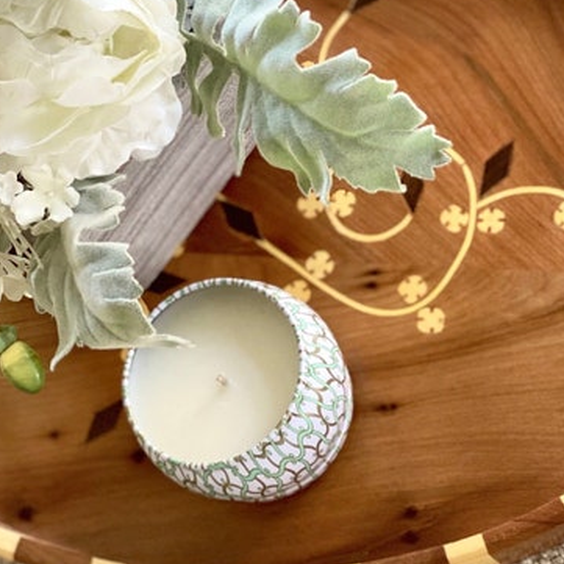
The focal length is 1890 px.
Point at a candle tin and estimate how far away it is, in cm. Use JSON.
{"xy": [296, 425], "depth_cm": 62.8}
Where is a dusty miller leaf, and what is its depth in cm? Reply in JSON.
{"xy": [302, 94], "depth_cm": 58.1}
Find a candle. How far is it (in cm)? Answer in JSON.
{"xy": [239, 391], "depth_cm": 65.2}
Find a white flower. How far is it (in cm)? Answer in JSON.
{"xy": [74, 69], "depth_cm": 56.3}
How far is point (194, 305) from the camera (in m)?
0.667
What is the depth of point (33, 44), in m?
0.566
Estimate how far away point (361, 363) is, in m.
0.675
